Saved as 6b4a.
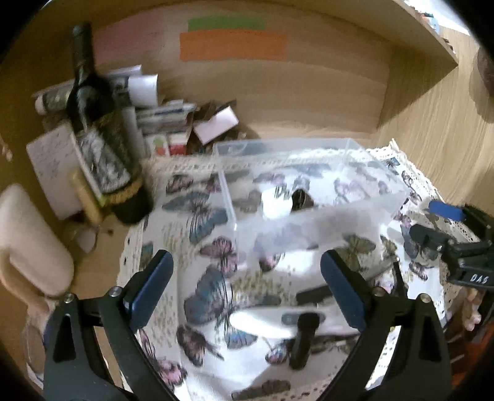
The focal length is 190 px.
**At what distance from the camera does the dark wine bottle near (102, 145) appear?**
Its depth is about 16.0 centimeters.

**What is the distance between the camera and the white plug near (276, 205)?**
About 23.6 centimeters.

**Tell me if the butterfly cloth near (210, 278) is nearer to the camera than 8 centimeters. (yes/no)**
no

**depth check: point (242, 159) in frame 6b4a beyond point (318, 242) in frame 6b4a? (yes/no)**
yes

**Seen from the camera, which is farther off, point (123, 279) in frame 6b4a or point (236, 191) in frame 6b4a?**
Looks like point (236, 191) in frame 6b4a.

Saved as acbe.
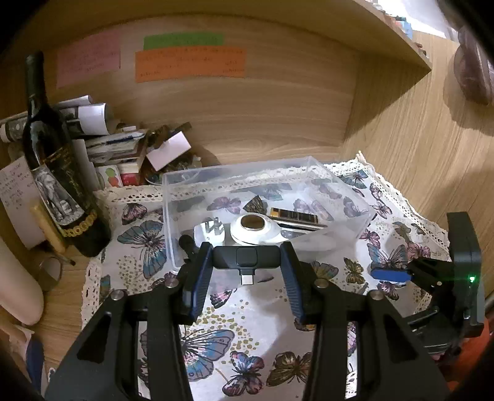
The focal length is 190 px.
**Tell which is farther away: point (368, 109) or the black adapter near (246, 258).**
I'd go with point (368, 109).

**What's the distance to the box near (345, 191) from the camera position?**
About 26.1 centimeters.

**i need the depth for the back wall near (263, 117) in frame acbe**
38.2 centimeters.

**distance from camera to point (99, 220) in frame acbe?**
Somewhere near 21.3 centimeters.

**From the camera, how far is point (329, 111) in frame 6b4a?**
Depth: 39.5 centimeters.

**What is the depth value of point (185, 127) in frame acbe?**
About 31.7 centimeters from the camera.

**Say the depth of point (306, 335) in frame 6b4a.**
Roughly 12.3 centimeters.

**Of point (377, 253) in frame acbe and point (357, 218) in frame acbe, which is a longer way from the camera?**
Point (377, 253) in frame acbe is the more distant one.

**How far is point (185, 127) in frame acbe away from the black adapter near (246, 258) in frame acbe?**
Somewhere around 28.6 centimeters.

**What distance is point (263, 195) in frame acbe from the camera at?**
Roughly 34.6 centimeters.

